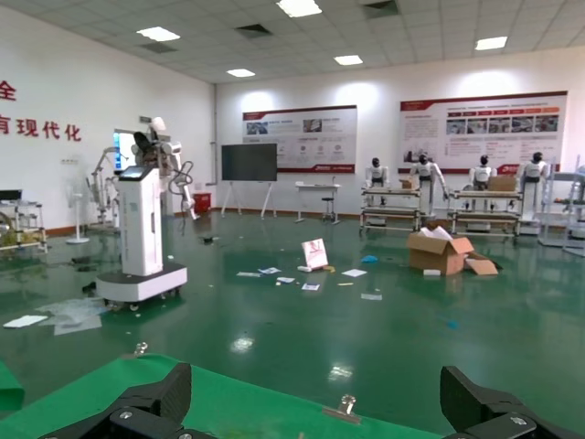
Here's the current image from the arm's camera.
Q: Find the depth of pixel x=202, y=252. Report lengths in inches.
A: 196.9 inches
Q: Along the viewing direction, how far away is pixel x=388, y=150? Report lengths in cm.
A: 790.4 centimeters
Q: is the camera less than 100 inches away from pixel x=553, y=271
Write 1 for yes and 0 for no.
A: 0
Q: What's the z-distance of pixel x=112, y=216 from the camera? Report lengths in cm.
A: 671.2 centimeters
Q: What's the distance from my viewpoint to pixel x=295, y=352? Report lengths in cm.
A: 231.0 centimeters
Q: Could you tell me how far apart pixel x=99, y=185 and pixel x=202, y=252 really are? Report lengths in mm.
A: 3050 millimeters
